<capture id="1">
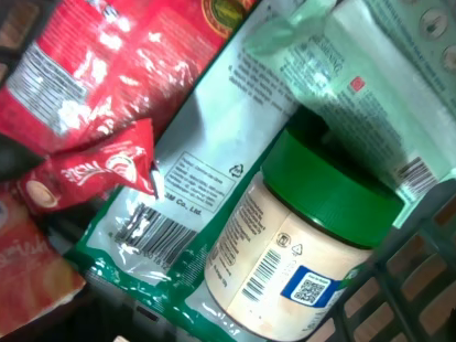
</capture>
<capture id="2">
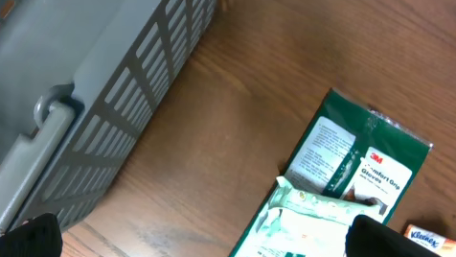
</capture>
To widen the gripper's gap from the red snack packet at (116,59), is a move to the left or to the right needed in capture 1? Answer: Right
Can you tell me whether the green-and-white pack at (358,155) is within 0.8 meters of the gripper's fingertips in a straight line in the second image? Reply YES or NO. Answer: YES
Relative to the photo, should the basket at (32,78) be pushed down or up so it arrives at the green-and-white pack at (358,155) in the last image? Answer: Down
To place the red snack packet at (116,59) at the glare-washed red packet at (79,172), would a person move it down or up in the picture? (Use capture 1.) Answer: Down
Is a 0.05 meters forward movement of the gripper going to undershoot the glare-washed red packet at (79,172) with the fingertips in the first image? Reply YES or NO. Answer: YES
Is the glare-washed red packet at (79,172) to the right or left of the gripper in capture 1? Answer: Left
